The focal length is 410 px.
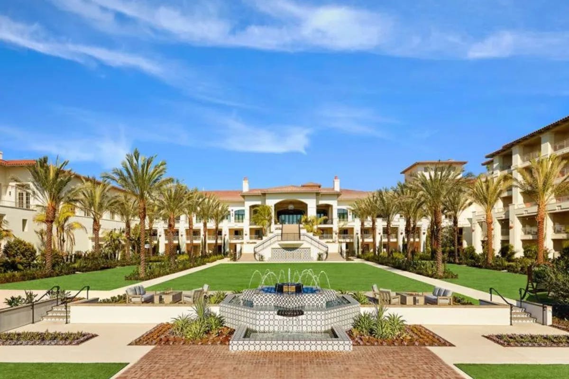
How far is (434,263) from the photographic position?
125 ft

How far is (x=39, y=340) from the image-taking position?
1119 centimetres

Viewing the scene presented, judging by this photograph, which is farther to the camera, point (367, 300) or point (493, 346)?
point (367, 300)

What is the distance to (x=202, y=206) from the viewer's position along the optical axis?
4831 cm

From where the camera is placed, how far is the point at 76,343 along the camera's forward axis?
1104 cm

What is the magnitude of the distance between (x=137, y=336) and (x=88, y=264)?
27.0 m

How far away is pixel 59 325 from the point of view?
1359 cm

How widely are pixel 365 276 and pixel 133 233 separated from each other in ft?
117

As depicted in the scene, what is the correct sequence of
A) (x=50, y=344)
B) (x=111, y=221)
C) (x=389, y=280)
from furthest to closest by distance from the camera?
1. (x=111, y=221)
2. (x=389, y=280)
3. (x=50, y=344)

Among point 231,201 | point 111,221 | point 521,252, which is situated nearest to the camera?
point 521,252

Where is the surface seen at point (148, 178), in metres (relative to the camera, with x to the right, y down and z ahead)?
(-9.57, -0.75, 28.48)

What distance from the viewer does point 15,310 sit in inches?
512

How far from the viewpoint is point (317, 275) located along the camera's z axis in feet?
98.1

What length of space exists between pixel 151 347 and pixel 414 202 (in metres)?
34.2

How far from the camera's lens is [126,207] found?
45094 millimetres

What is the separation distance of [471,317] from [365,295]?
420cm

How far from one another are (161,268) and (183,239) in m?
28.5

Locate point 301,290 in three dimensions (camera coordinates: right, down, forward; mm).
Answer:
(569, 3407, 13719)

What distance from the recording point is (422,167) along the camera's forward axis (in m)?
67.6

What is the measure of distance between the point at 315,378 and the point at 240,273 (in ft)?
77.9

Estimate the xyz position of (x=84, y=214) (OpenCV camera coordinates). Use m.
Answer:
(-23.62, 3.00, 47.94)

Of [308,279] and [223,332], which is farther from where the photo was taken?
[308,279]

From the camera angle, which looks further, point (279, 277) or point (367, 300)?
point (279, 277)
